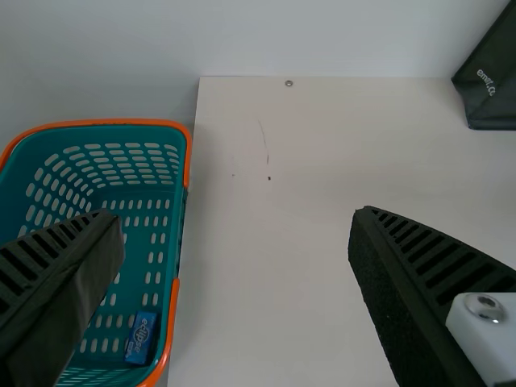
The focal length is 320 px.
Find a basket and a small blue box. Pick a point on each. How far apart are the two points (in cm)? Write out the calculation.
Basket: at (65, 169), depth: about 54.5 cm
Small blue box: at (140, 338), depth: about 50.0 cm
Offset in the image plane: about 31.0 cm
Depth offset = 54.5 - 50.0 = 4.5 cm
Straight-line distance = sqrt(offset in the image plane^2 + depth offset^2) = sqrt(31.0^2 + 4.5^2) = 31.3 cm
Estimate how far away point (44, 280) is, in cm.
7.7
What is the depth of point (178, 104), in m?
0.67
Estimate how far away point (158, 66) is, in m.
0.58
